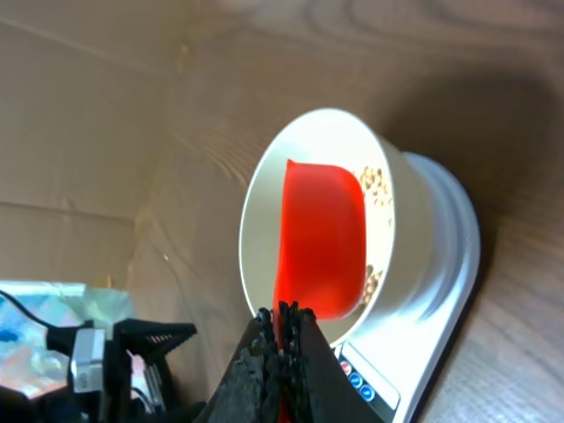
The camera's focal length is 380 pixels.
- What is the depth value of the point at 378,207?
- 29.0 cm
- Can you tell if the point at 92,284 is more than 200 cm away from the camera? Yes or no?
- no
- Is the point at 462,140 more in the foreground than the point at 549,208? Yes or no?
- no
